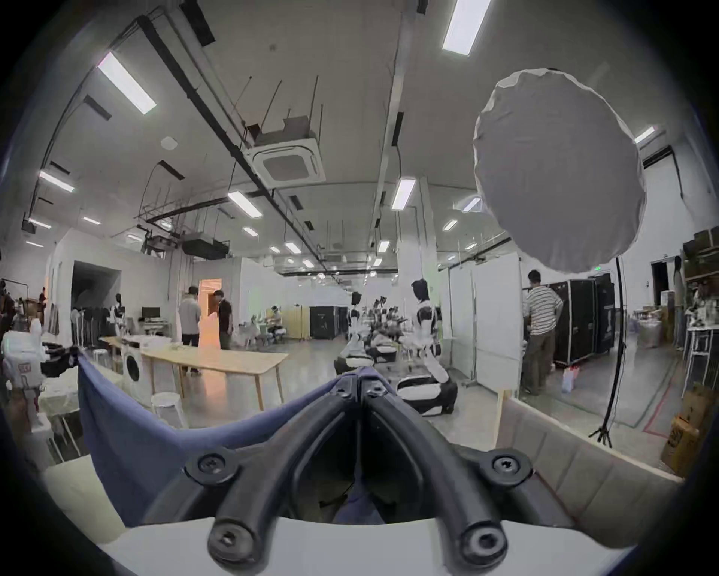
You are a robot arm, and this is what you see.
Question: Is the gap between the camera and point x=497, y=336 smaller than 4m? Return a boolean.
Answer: true

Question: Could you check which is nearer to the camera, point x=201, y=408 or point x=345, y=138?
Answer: point x=201, y=408

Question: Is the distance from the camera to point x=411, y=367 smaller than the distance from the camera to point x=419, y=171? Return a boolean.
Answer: true

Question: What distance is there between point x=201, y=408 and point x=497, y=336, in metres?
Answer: 3.96

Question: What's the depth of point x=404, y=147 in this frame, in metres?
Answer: 4.53

